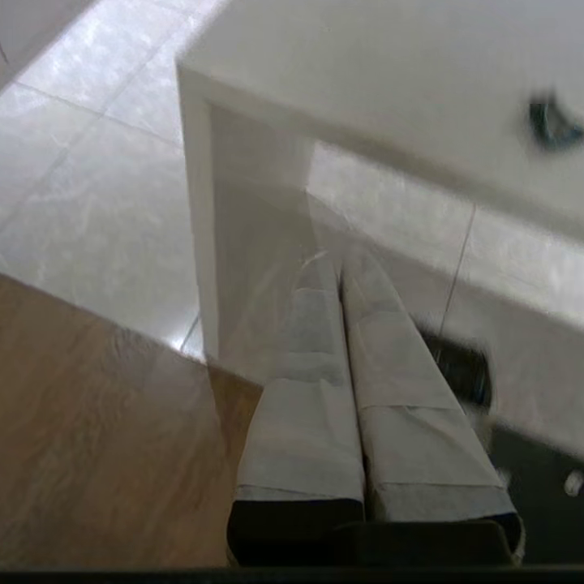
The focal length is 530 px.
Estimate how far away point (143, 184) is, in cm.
161.8
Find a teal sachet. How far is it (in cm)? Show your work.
Pixel: (553, 126)
Opposite edges: (530, 98), (571, 147)
Size in the image = sqrt((571 - 530)^2 + (147 - 98)^2) = 64 px
True size ≈ 7.5 cm
Depth = focal length * true size / size in the image = 530 * 7.5 / 64 = 62.1 cm
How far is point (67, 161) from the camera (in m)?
1.63
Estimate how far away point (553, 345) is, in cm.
145.4
